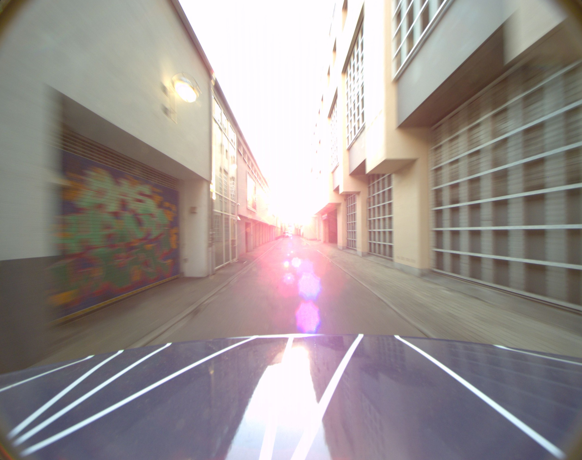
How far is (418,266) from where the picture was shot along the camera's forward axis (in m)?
6.25

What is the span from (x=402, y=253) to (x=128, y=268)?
26.4 feet

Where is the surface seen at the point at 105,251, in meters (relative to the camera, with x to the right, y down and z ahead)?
(-3.89, 0.41, 4.26)

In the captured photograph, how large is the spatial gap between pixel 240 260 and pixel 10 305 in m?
10.3

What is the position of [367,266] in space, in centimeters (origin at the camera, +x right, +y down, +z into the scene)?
(330, 150, 893)

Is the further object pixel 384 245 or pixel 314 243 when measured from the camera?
pixel 314 243

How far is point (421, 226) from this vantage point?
613 centimetres

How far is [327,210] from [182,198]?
50.4 ft

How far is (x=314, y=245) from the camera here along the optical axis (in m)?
22.4

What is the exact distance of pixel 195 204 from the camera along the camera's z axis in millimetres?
6991

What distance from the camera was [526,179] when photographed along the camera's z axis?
3.70 meters

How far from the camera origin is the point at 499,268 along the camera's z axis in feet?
13.8

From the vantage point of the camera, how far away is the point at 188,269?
7.01 meters

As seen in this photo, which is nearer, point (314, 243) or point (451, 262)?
point (451, 262)

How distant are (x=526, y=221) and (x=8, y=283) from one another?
24.5 feet

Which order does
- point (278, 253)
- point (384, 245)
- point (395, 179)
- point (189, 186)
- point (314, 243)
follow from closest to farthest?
point (189, 186), point (395, 179), point (384, 245), point (278, 253), point (314, 243)

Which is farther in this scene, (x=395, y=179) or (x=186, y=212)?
(x=395, y=179)

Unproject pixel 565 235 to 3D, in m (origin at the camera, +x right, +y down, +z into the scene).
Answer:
(4.25, 0.05, 3.18)

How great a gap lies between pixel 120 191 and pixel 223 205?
447 centimetres

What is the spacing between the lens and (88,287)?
3897 mm

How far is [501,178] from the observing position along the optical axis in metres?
4.19

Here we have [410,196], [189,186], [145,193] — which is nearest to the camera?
[145,193]

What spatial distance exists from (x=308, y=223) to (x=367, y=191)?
24619 mm
